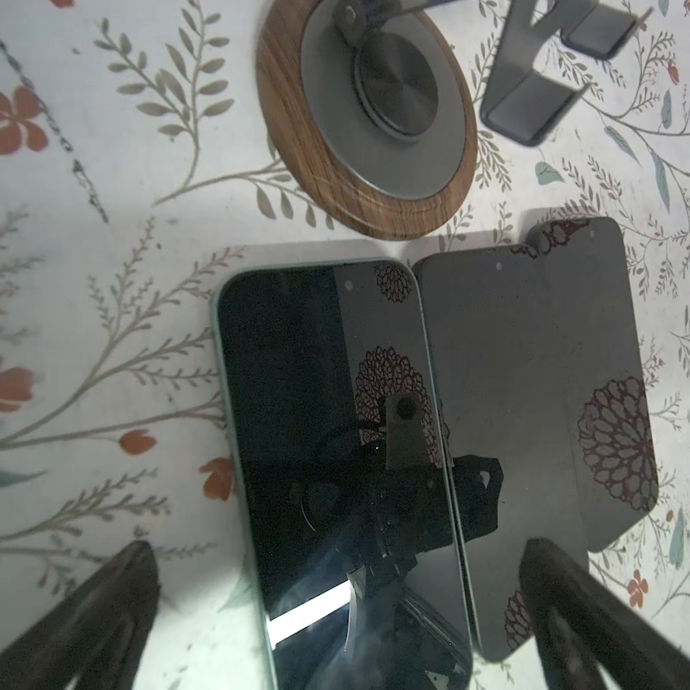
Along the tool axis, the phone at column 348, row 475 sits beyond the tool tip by 1.1 inches.
